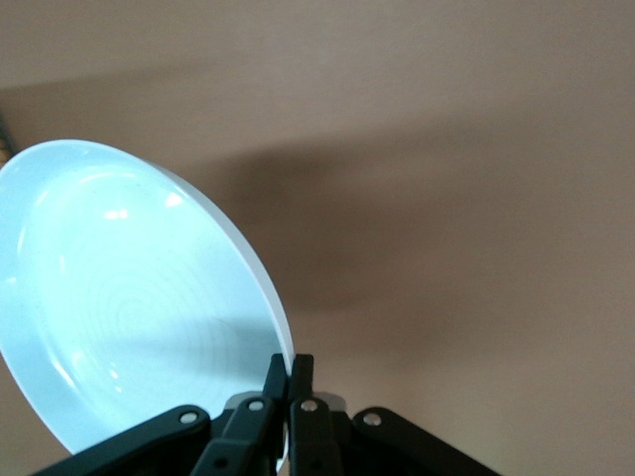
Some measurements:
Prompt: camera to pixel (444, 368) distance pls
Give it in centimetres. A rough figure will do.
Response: 50 centimetres

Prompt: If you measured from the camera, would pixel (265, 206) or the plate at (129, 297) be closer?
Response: the plate at (129, 297)

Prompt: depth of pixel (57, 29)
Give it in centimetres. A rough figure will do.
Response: 38 centimetres

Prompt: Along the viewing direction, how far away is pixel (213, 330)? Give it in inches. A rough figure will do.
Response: 7 inches

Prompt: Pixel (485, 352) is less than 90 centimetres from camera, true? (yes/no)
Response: yes

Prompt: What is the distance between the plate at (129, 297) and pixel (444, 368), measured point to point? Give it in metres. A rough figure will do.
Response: 0.43 metres

